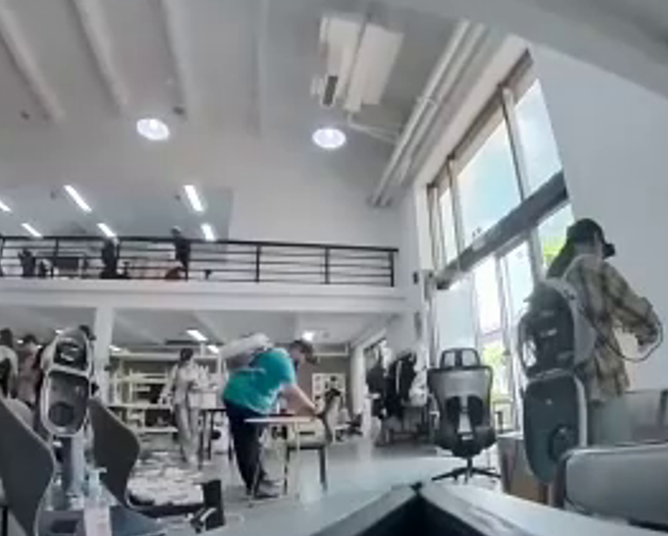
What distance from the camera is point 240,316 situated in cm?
684.5

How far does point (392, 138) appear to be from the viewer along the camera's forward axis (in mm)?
6121

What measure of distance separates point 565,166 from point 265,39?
185.63 inches

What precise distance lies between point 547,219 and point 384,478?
9.890 feet

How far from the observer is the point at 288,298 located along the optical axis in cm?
653.5

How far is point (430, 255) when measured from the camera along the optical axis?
6.08 meters

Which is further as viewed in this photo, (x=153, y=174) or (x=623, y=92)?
(x=153, y=174)

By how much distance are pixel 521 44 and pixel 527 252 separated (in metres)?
2.42

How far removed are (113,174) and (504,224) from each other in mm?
6975

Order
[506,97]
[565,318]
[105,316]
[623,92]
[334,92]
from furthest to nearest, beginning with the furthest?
[105,316] → [334,92] → [506,97] → [623,92] → [565,318]

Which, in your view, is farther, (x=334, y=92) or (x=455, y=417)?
(x=334, y=92)

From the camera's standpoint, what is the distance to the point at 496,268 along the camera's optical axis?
4319 mm

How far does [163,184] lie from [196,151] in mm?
877

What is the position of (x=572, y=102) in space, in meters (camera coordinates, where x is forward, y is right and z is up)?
(2.650, 1.896, 1.410)

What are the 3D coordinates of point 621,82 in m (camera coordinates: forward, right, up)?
(2.120, 1.960, 1.379)

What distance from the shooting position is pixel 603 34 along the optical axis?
1.39 meters

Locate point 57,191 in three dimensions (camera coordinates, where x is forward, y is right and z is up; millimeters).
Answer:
(7213, -5649, 1587)

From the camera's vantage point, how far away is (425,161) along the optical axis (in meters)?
5.86

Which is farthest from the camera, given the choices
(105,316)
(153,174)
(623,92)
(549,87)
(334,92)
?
(153,174)

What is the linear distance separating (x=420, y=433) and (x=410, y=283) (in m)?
2.53

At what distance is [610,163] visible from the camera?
2251 mm

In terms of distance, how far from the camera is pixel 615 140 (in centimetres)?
219.6

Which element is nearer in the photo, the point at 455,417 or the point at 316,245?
the point at 455,417
